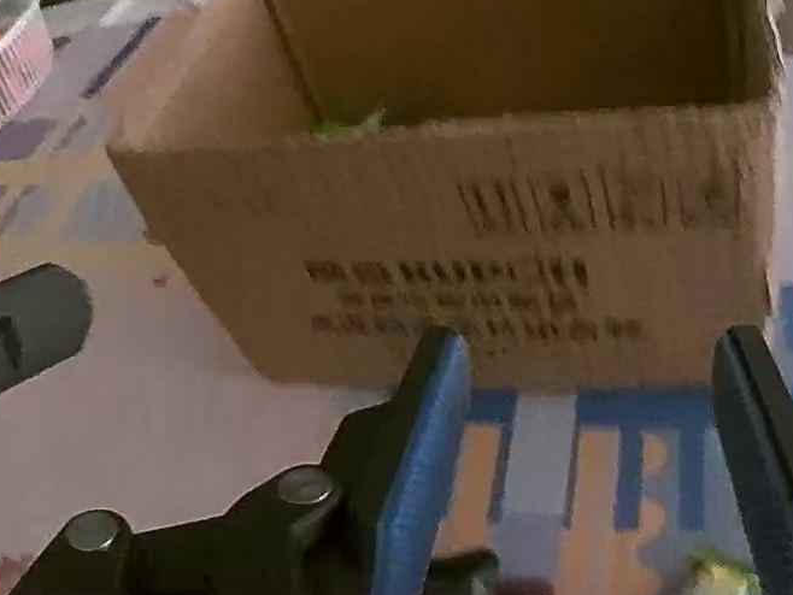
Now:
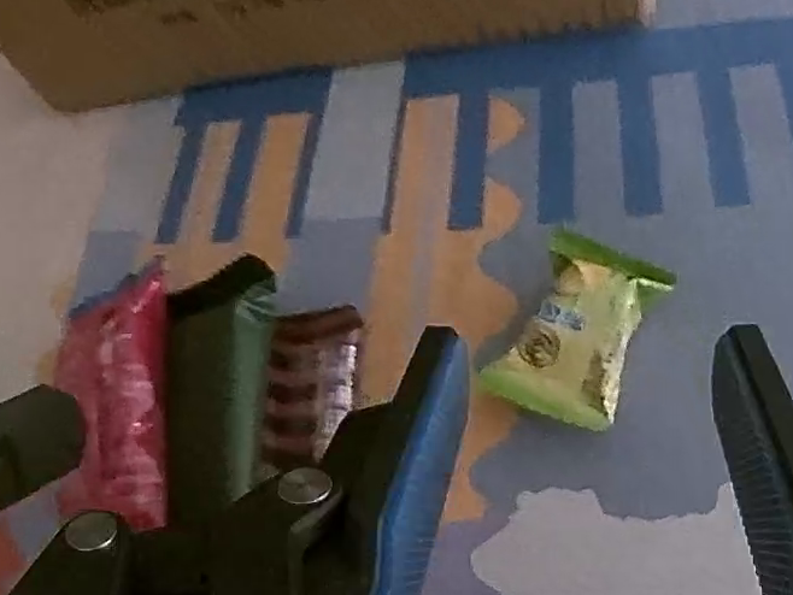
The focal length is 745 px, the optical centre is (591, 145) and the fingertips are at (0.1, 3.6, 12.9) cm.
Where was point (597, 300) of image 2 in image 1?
[721, 590]
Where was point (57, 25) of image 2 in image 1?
[290, 327]
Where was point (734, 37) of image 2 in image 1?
out of view
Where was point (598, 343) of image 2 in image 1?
out of view
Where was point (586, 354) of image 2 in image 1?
out of view
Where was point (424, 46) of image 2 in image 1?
[592, 386]
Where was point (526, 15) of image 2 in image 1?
[675, 376]
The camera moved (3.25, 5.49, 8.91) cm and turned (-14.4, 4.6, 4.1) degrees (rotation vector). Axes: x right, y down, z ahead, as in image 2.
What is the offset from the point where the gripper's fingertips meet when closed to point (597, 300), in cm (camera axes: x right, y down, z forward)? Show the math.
Same point in image 1: (721, 590)
Lens distortion: too large to triangulate
Depth ≈ 16.1 cm
Right of the camera = (x - centre x) * depth / focal length = (597 - 591) * 16.1 / 745 = 0.1 cm
Down from the camera = (y - centre y) * depth / focal length = (300 - 145) * 16.1 / 745 = 3.3 cm
Offset = (right, down, depth) - fingertips = (0.1, 3.3, 16.1) - (0.1, 3.6, 12.9) = (0.0, -0.3, 3.2) cm
Would closing now pinch that exact spot? no
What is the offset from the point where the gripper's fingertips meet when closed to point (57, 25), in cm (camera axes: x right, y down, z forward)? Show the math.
Same point in image 1: (290, 327)
Lens distortion: too large to triangulate
Depth ≈ 19.7 cm
Right of the camera ≈ -17.6 cm
Down from the camera ≈ -4.0 cm
Offset = (right, down, depth) - fingertips = (-17.6, -4.0, 19.7) - (0.1, 3.6, 12.9) = (-17.7, -7.6, 6.8) cm
Would closing now pinch that exact spot? no
